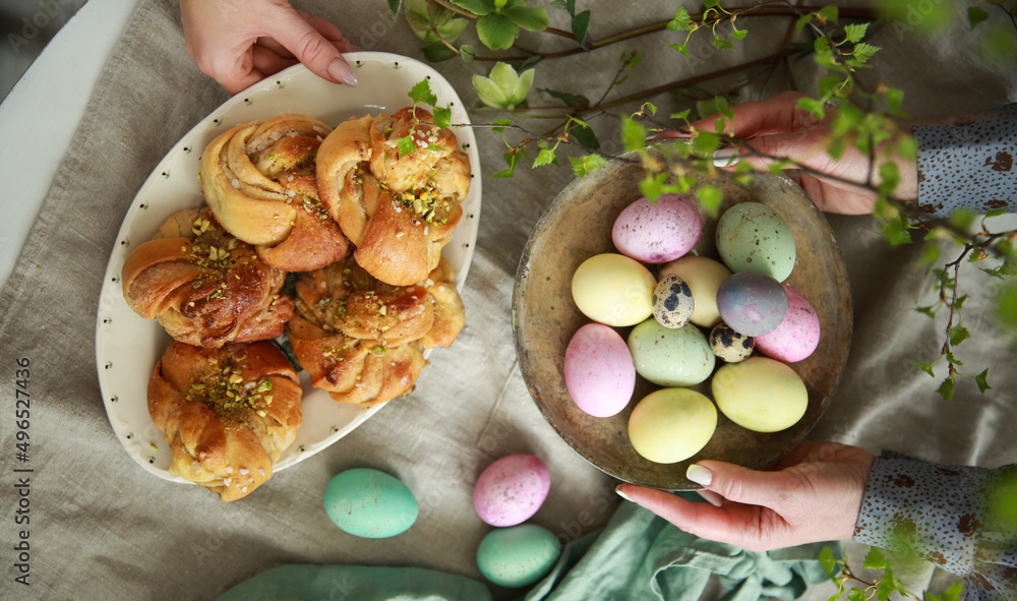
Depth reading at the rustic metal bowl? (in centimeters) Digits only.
45.0
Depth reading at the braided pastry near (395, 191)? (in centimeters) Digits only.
40.8
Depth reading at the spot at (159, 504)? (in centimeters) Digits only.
48.2
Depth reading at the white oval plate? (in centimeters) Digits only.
43.6
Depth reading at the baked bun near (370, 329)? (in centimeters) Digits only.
41.7
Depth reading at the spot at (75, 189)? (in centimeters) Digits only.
46.2
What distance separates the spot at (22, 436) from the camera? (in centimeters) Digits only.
46.3
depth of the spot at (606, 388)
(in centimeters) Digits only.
41.6
